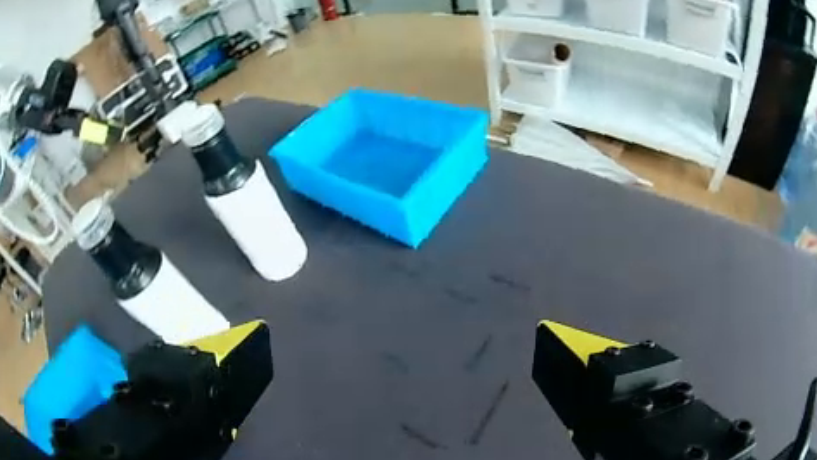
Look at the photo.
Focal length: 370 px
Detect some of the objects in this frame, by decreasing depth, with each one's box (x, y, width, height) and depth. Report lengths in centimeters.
white metal shelf: [501, 67, 221, 101]; 152.7 cm
white storage bin: [504, 36, 68, 73]; 148.8 cm
white metal shelf: [492, 12, 251, 69]; 122.9 cm
blue plastic bin: [269, 90, 218, 157]; 48.4 cm
white bottle: [181, 105, 126, 177]; 29.9 cm
white bottle: [73, 199, 157, 145]; 22.8 cm

